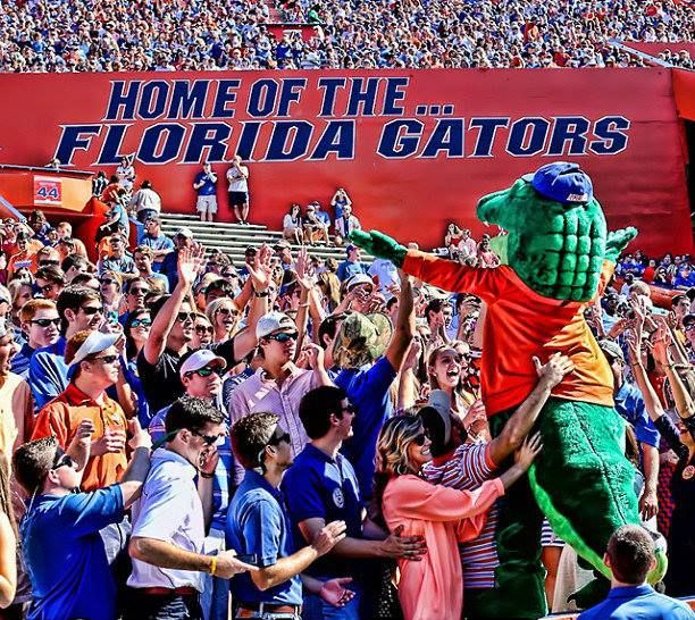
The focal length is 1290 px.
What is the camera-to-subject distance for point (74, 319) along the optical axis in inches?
271

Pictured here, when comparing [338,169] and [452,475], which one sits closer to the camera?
[452,475]

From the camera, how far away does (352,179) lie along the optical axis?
22328 mm

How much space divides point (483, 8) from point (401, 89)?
5726 millimetres

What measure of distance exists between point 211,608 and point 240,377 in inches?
61.3

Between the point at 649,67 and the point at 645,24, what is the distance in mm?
4364

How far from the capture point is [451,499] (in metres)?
5.05

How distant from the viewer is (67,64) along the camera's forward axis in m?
22.2

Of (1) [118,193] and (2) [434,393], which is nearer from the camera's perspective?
(2) [434,393]

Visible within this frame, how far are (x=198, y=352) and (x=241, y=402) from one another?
0.44m

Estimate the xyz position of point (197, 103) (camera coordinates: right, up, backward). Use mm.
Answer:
(-2526, 3461, -21719)

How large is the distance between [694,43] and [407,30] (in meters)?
5.73

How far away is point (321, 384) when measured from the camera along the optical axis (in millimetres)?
5953

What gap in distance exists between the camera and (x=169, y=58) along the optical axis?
2291cm

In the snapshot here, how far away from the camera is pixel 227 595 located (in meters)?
5.42

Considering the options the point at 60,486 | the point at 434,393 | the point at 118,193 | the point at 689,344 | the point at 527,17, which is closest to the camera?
the point at 60,486

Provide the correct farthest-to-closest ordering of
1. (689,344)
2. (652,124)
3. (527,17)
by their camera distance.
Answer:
1. (527,17)
2. (652,124)
3. (689,344)

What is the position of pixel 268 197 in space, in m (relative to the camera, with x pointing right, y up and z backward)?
(-1.34, 1.92, -21.98)

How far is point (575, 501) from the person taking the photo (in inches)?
198

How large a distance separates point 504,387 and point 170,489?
142 cm

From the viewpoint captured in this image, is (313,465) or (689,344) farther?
(689,344)

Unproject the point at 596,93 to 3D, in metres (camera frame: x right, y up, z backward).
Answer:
(4.40, 3.82, -22.83)

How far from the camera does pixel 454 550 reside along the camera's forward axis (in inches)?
205
